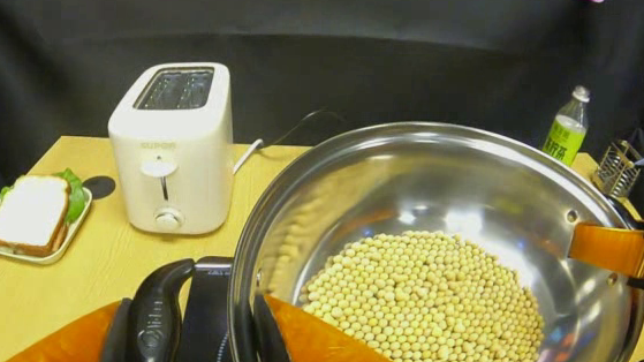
Point (340, 265) sits 231 mm from the camera.
Point (62, 158) sits 482 mm from the camera.
Of point (80, 111) and point (386, 336), the camera is closer to point (386, 336).
The camera's distance to point (459, 213) comes out to 275 mm.
